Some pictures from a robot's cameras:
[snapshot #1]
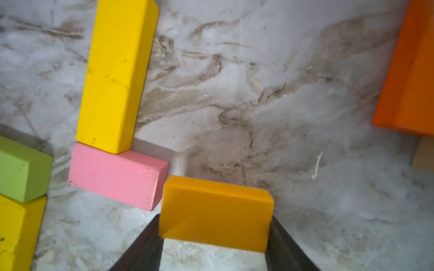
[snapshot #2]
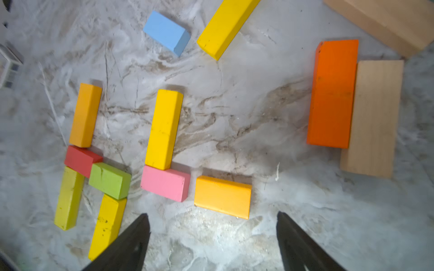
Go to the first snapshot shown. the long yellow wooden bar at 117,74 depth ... 9.0 cm.
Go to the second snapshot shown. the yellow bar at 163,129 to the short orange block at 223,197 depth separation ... 2.6 cm.
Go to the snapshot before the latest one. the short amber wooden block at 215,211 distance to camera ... 7.8 cm.
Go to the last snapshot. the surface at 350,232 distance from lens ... 13.7 cm.
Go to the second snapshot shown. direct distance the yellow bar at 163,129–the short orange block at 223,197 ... 10.1 cm.
